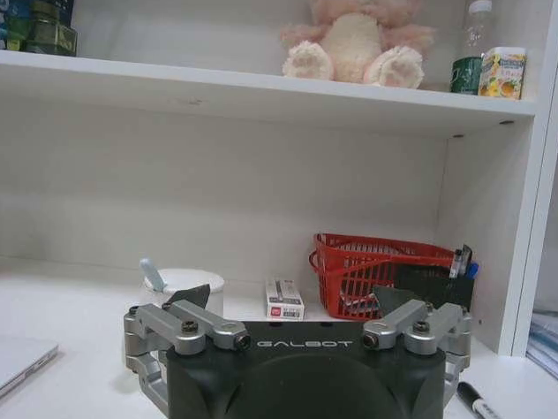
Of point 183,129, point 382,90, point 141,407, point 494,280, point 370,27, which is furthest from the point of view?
point 183,129

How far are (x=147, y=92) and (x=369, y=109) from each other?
34.1 cm

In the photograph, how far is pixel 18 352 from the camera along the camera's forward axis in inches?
13.43

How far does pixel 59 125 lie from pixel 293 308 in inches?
23.29

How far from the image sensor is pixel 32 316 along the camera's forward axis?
0.449 m

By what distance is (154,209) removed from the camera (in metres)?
0.704

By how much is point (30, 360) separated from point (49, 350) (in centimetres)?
2.2

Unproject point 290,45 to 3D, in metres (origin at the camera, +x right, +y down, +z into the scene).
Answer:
(0.019, -0.277, 0.582)

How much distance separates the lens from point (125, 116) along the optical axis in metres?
0.691

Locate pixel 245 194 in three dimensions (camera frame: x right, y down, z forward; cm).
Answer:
(-6.7, -3.1, 70.0)

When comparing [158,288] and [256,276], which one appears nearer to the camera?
[158,288]

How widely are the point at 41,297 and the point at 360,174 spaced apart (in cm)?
59.3

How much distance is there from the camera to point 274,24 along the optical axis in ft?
2.212

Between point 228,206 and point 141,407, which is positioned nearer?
point 141,407

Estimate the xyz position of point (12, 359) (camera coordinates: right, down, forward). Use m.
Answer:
(-0.258, 0.145, 0.328)

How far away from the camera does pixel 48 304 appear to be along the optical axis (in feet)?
1.617

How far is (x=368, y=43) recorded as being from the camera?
54.7cm

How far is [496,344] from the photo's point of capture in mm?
481

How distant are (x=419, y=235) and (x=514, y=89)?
0.316 meters

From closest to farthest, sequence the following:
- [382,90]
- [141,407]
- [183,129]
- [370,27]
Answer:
1. [141,407]
2. [382,90]
3. [370,27]
4. [183,129]

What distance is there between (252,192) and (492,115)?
0.425 meters

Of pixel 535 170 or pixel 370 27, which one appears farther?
pixel 370 27

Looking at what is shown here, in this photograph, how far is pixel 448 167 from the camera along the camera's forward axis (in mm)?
680
